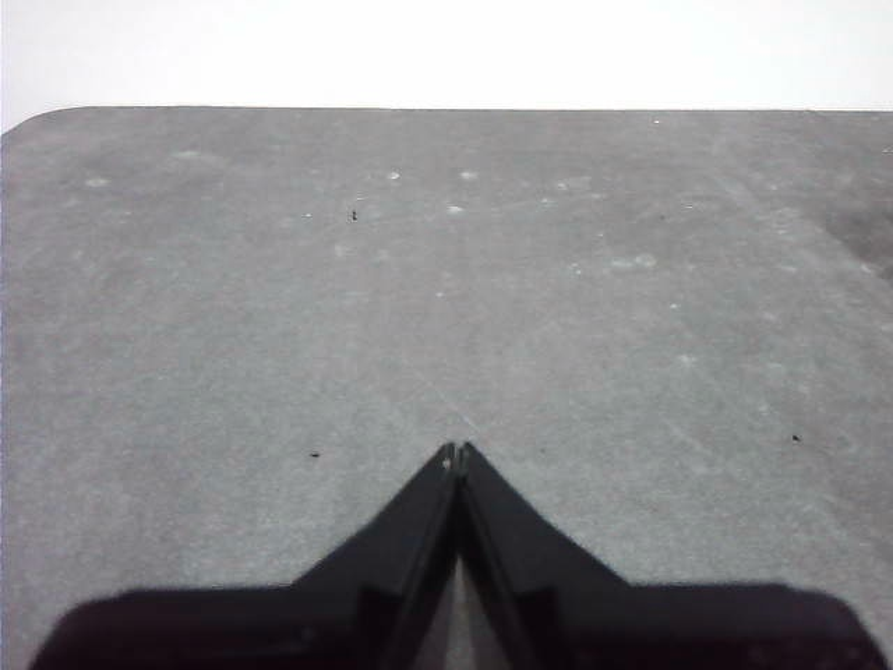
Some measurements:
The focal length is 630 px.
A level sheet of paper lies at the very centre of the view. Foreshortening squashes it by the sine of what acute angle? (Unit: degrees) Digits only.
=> 36
